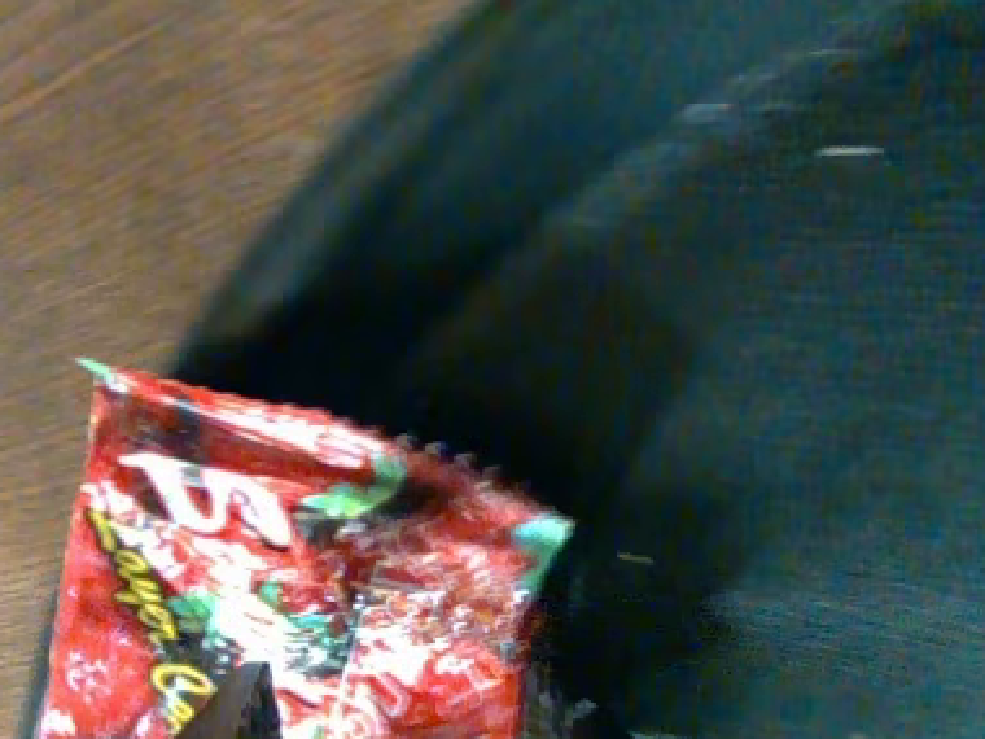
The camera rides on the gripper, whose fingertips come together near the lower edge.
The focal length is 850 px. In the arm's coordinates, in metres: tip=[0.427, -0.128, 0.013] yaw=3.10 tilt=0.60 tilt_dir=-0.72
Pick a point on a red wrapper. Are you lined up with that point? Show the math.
Red wrapper: at (289, 545)
Where the gripper would land if it went straight down: (402, 703)
Gap right in the picture ~ -0.014 m
Gap up in the picture ~ 0.016 m
Picture right, in the arm's axes = (cos(yaw), sin(yaw)) = (cos(3.10), sin(3.10)) = (-0.999, 0.042)
Picture up, in the arm's axes = (-sin(yaw), cos(yaw)) = (-0.042, -0.999)
Move = gap right * picture right + gap up * picture up = -0.014 * (-0.999, 0.042) + 0.016 * (-0.042, -0.999) = (0.013, -0.017) m
New position = tip + move = (0.427, -0.128) + (0.013, -0.017) = (0.440, -0.145) m
Distance to move = sqrt(0.013**2 + (-0.017)**2) = 0.021 m
Lined up (within 0.02 m)? 0.021 >= 0.02, so no
